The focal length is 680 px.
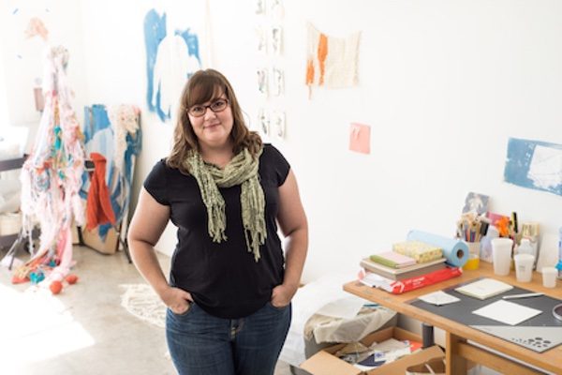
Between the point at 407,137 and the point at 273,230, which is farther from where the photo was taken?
the point at 407,137

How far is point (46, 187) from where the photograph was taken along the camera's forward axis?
4453 mm

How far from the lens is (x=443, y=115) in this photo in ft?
9.09

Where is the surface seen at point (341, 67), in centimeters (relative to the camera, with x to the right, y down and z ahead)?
(28, -56, 318)

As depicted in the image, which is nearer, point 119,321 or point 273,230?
point 273,230

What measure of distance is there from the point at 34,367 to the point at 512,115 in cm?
248

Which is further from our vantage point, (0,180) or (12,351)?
(0,180)

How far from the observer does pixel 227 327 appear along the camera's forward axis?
1949mm

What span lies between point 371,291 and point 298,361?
87 cm

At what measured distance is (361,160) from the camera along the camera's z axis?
319 cm

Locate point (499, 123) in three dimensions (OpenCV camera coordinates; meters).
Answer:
(0.83, -0.24, 2.57)

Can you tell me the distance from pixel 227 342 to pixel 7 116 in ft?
13.0

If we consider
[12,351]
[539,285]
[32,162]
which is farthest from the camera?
[32,162]

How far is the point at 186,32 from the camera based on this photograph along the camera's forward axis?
14.0 feet

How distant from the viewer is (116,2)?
16.2 feet

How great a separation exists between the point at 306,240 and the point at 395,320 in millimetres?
1206

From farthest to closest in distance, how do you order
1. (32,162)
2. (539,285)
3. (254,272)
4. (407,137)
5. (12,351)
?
(32,162)
(12,351)
(407,137)
(539,285)
(254,272)

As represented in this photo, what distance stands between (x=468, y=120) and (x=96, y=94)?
11.8ft

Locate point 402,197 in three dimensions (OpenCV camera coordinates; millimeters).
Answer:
(539, 44, 3018)

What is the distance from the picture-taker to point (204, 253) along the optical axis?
6.33ft

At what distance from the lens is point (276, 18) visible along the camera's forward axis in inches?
139

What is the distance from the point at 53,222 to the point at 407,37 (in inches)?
110

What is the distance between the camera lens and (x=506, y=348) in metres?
1.88
